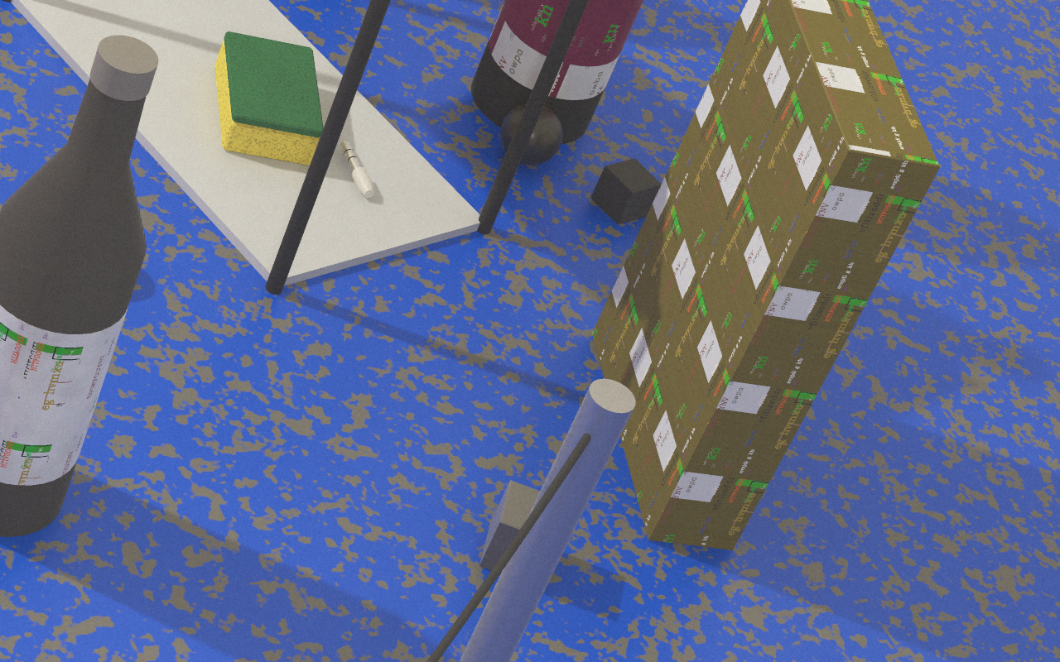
- Has the box at x=759, y=258 got more than 400 cm of space between it and the camera?
- No
- The plug at x=358, y=171 closer than 90 cm to the lens?
- No
- How much distance lies between the box at x=759, y=258 and the plug at x=358, y=171, point to point? Tell me briefly.
- The estimated distance from the plug at x=358, y=171 to the box at x=759, y=258 is 35 cm.
- Compute the depth of the sponge at x=268, y=98 in camera coordinates. Tell me briefly.
- The z-distance from the camera to the sponge at x=268, y=98 is 186 cm.
- Tell me the distance from the viewpoint to the spot at pixel x=696, y=366. Tell me briefly.
- The estimated depth of the spot at pixel x=696, y=366 from the camera is 168 cm.
- is the camera less than 390 cm away from the ball at x=540, y=137
- Yes
